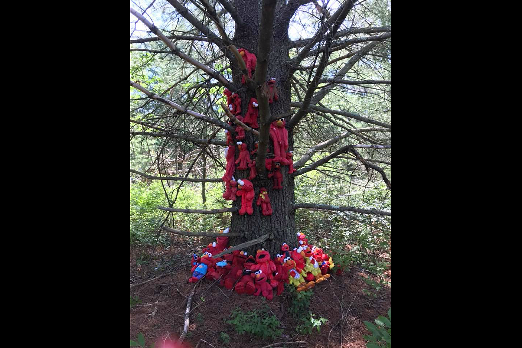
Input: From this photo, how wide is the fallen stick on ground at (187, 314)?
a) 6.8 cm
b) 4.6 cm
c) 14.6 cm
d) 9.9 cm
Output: b
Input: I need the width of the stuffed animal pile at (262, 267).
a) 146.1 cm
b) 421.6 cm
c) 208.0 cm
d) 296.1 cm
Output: a
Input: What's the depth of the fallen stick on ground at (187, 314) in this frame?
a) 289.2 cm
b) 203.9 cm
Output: a
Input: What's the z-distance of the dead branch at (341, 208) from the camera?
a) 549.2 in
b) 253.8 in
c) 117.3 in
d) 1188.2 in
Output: c
